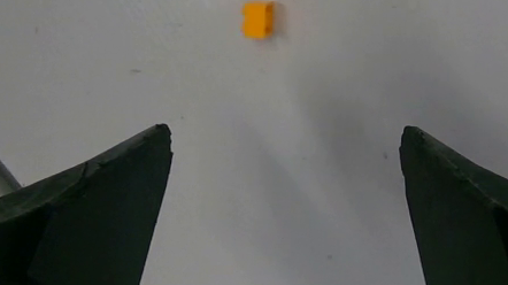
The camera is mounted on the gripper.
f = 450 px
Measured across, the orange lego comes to 1.3 cm.
